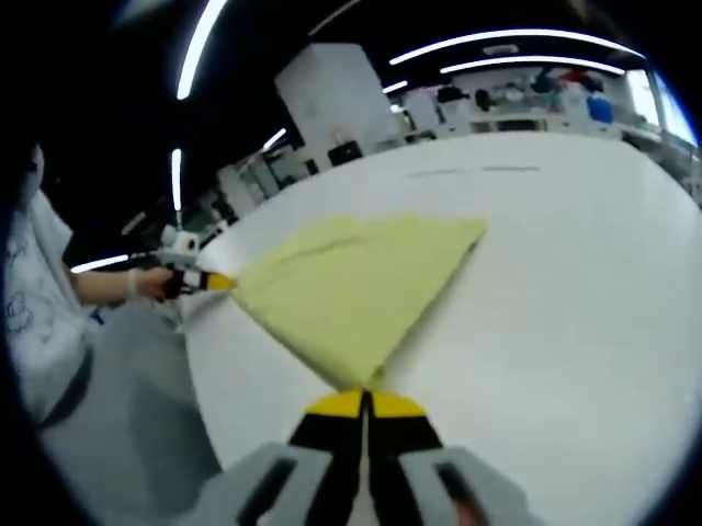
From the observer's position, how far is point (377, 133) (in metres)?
2.58

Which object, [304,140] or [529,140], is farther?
[304,140]

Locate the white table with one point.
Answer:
(570, 285)

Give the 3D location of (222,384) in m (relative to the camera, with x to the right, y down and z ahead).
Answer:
(-0.147, 0.107, 0.196)

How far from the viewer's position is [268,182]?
5.28 m

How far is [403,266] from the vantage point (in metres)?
0.21

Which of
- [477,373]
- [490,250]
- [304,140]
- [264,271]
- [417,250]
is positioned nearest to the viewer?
[477,373]

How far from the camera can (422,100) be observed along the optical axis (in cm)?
178.0

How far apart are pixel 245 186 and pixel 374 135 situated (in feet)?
13.20

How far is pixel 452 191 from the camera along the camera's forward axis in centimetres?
33.9

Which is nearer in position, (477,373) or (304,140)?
(477,373)

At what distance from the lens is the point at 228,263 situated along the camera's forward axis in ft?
1.92

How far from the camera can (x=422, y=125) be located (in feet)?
6.54

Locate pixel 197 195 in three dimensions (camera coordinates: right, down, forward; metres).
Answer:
(-3.995, -2.157, 4.306)

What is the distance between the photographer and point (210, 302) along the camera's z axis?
0.40 m

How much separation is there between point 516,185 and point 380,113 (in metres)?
3.16

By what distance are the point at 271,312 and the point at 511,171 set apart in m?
0.46

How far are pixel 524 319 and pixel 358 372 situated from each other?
118 millimetres
